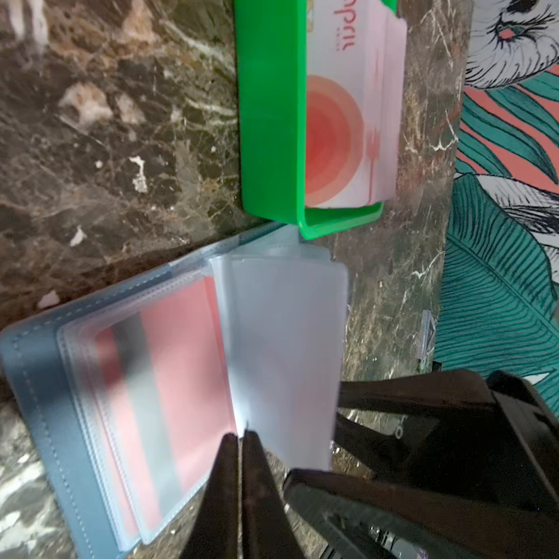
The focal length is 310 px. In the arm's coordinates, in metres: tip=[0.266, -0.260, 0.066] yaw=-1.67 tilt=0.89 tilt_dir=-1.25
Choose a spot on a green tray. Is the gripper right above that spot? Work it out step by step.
Green tray: at (269, 22)
Going straight down, the gripper lands at: (159, 399)
Offset right in the picture ≈ 0.042 m
Offset up in the picture ≈ 0.136 m
Picture right, in the arm's axes = (cos(yaw), sin(yaw)) = (cos(-1.67), sin(-1.67)) = (-0.099, -0.995)
Picture up, in the arm's axes = (-sin(yaw), cos(yaw)) = (0.995, -0.099)
Move = offset right * picture right + offset up * picture up = 0.042 * (-0.099, -0.995) + 0.136 * (0.995, -0.099) = (0.131, -0.055) m
Target = tip + move = (0.266, -0.260) + (0.131, -0.055) = (0.397, -0.315) m
Length of the move = sqrt(0.131^2 + (-0.055)^2) = 0.142 m
Lined up (within 0.02 m)? 0.142 >= 0.02, so no
